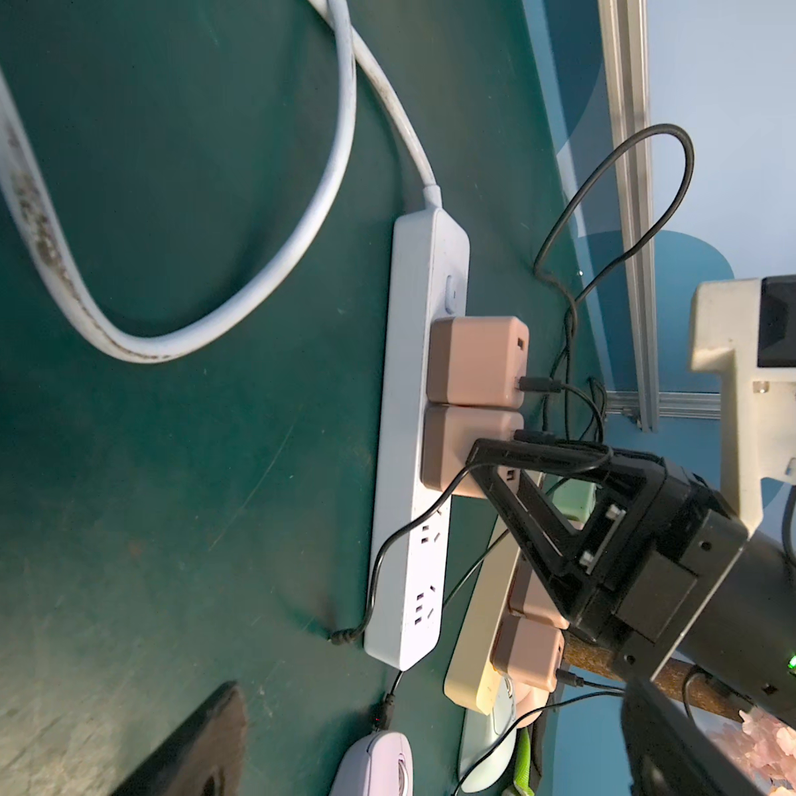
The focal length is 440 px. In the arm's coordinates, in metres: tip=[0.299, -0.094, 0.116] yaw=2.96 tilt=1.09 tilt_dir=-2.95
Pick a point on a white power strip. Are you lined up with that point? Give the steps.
White power strip: at (431, 241)
Spot straight below the gripper: (161, 578)
Gap right in the image ≈ 0.117 m
Gap up in the image ≈ 0.118 m
Image right, in the arm's axes = (cos(yaw), sin(yaw)) = (cos(2.96), sin(2.96)) = (-0.984, 0.181)
Image up, in the arm's axes = (-sin(yaw), cos(yaw)) = (-0.181, -0.984)
Move = gap right × image right + gap up × image up = 0.117 × (-0.984, 0.181) + 0.118 × (-0.181, -0.984) = (-0.136, -0.095) m
Target = tip + move = (0.299, -0.094) + (-0.136, -0.095) = (0.163, -0.189) m
Distance to move = √((-0.136)² + (-0.095)²) = 0.166 m
Lined up (within 0.02 m)? 0.166 ≥ 0.02, so no
